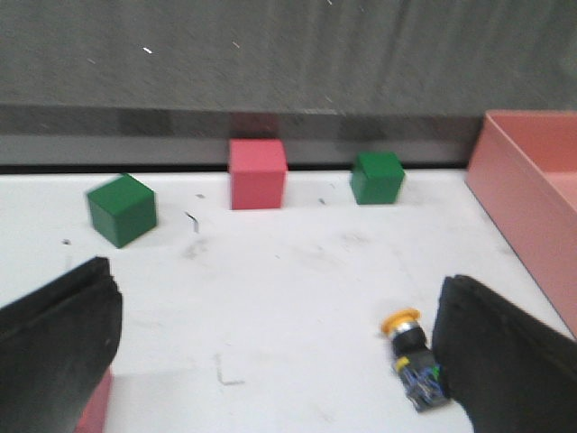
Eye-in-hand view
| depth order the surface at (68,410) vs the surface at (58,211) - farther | The surface at (58,211) |
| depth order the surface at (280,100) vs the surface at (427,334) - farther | The surface at (280,100) |
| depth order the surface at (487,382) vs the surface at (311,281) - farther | The surface at (311,281) |
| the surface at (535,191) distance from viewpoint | 46.3 centimetres |
